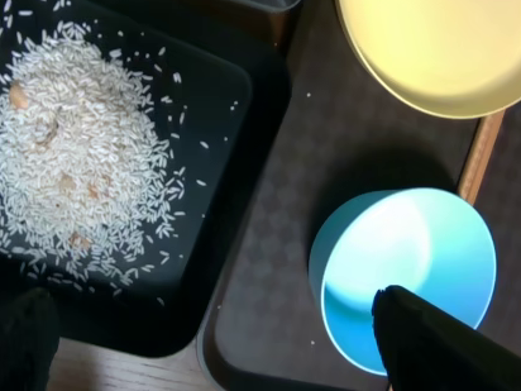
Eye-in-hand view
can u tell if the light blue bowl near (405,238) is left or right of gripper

right

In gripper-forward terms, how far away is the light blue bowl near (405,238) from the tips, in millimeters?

172 millimeters

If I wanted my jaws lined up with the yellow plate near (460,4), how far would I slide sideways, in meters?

right: 0.170 meters

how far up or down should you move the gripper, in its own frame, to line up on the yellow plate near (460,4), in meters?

up: 0.048 meters

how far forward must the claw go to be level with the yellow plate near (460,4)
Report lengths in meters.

0.229 meters

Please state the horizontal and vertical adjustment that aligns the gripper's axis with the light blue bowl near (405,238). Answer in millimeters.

right: 139 millimeters and down: 106 millimeters

